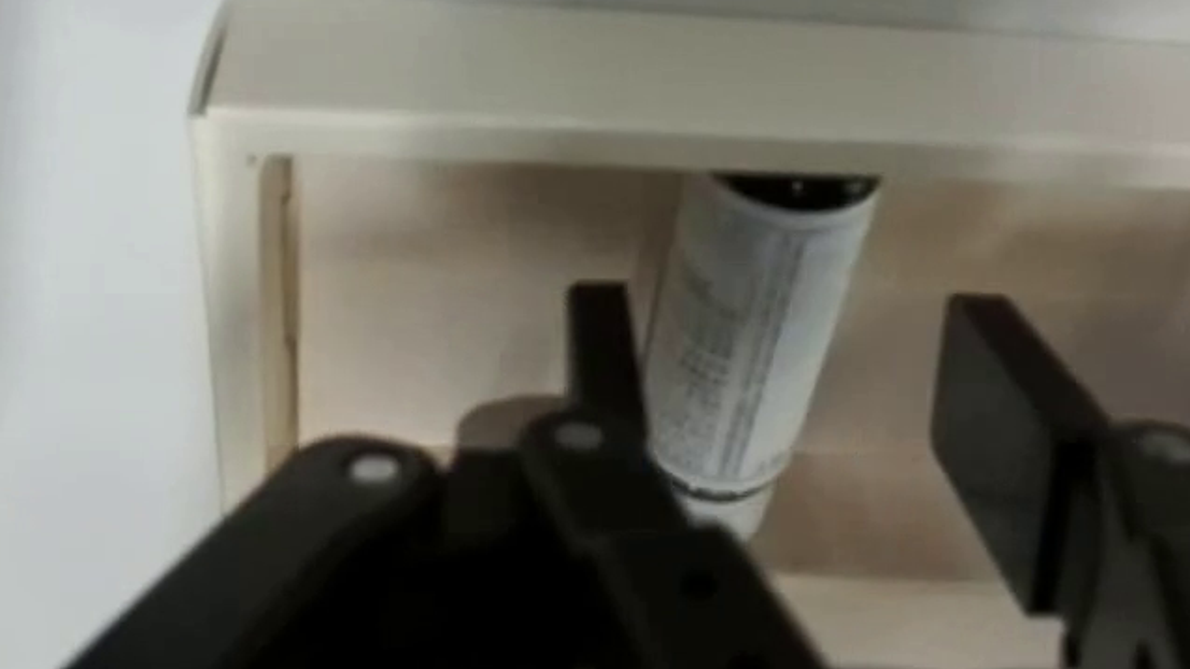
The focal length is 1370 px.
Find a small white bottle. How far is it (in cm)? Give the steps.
Pixel: (766, 240)
Endpoints: (655, 308), (822, 362)
Size in the image = √((822 − 655)² + (362 − 308)²) = 176 px
Real size ≈ 2.3 cm
Distance = focal length × real size ÷ size in the image = 1370 × 2.3 ÷ 176 = 17.9 cm
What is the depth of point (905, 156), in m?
0.156
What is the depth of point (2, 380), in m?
0.212
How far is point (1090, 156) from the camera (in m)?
0.157
